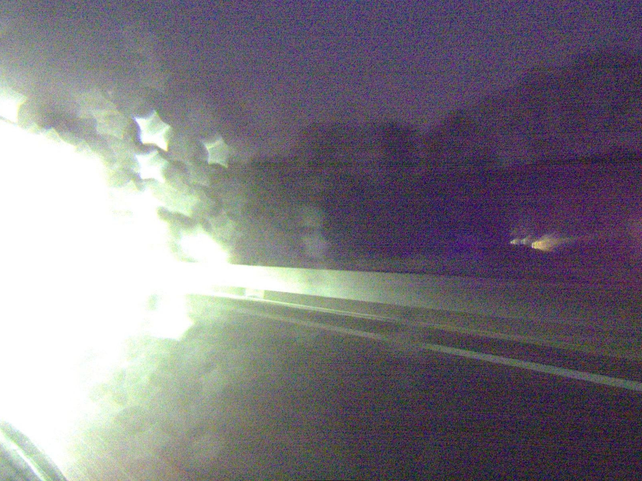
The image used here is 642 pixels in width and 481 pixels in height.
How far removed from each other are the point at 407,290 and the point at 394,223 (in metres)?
33.3

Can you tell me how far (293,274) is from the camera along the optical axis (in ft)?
32.2

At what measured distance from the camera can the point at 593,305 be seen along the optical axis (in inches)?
211

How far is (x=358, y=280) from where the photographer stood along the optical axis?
8.38m

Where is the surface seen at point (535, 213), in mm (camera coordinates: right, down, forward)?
(16911, -2034, 30937)

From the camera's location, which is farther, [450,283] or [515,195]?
[515,195]

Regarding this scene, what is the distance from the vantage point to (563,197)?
2822 centimetres

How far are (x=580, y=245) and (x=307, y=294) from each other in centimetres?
2585

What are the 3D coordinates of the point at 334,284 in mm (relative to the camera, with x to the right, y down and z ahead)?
(311, 938, 8797)

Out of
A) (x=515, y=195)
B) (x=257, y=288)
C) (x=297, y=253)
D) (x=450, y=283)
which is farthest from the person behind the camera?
(x=297, y=253)

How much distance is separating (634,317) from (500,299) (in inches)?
68.0

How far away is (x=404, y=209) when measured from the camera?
41.2 meters

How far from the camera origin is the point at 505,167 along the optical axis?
137ft

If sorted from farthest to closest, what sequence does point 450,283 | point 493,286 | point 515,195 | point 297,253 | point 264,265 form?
point 297,253 → point 515,195 → point 264,265 → point 450,283 → point 493,286

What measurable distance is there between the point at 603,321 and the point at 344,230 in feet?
135

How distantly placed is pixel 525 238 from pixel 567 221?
3286 mm

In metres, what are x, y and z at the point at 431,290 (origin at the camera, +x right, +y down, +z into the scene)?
(1.99, 0.88, 7.13)

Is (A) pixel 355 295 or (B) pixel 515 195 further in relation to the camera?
(B) pixel 515 195

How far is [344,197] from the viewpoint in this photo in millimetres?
46376

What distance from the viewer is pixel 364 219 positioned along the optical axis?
44023 millimetres

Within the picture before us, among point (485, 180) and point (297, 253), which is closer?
point (485, 180)

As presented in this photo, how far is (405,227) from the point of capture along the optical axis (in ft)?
126

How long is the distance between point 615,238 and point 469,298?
85.3 ft
